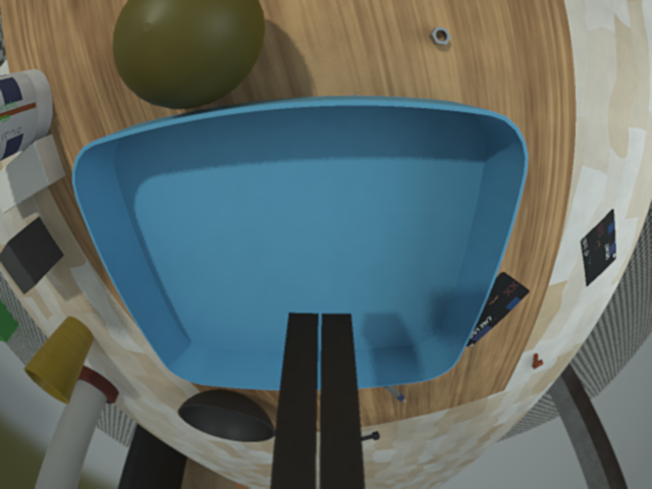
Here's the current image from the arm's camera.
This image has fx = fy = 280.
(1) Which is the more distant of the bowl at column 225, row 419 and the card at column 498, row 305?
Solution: The bowl
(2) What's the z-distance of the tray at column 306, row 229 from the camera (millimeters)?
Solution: 175 millimetres
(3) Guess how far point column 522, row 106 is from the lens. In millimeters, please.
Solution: 132 millimetres
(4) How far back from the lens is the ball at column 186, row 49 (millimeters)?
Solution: 69 millimetres
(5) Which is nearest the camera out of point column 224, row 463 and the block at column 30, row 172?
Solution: The block at column 30, row 172
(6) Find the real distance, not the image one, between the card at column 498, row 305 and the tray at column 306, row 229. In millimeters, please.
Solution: 188 millimetres
